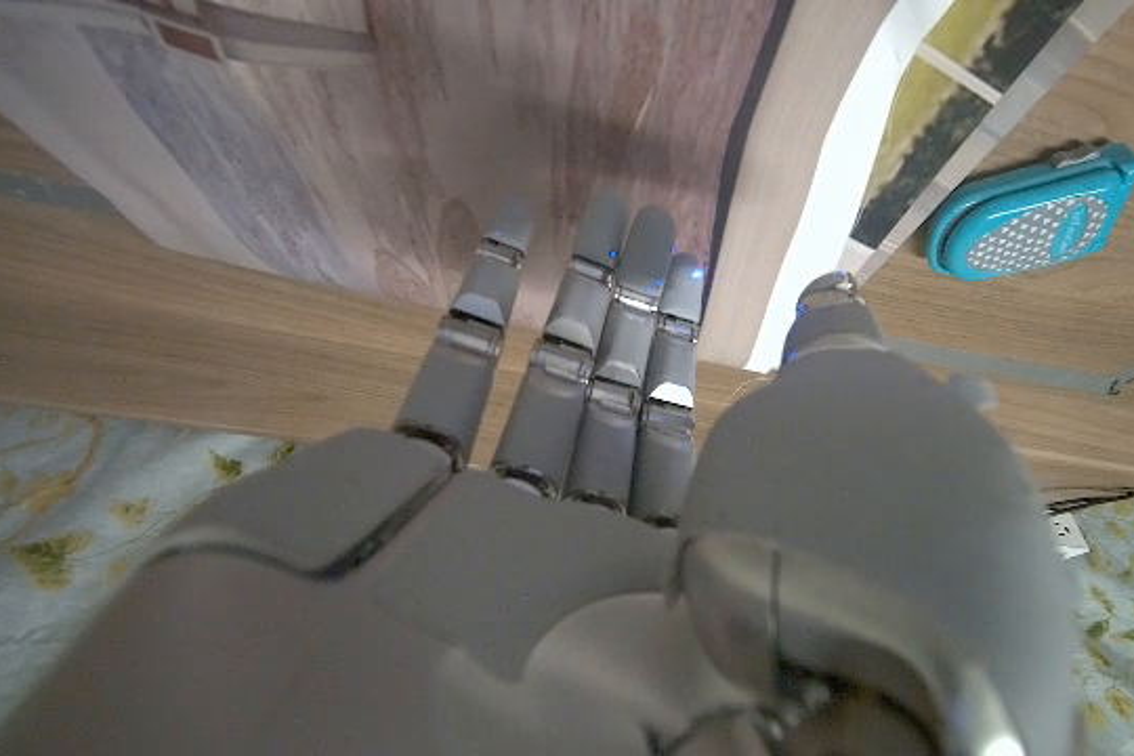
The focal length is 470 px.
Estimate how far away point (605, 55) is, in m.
0.19
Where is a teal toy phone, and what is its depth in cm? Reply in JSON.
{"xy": [1023, 221], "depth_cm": 23.7}
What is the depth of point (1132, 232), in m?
0.28
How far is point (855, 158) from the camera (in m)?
0.22
